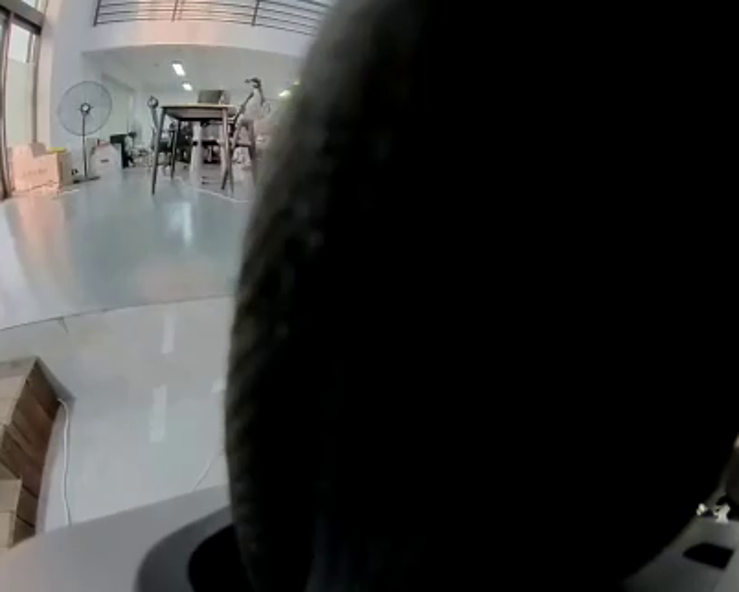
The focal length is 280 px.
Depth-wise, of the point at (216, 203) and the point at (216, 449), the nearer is the point at (216, 449).
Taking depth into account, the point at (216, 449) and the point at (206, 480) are 9.7 cm apart.
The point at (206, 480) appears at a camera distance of 54.5 cm.
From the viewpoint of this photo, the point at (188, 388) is 77.0 cm away.
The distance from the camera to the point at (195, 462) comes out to 58.0 cm.
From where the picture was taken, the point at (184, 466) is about 56.2 cm away.
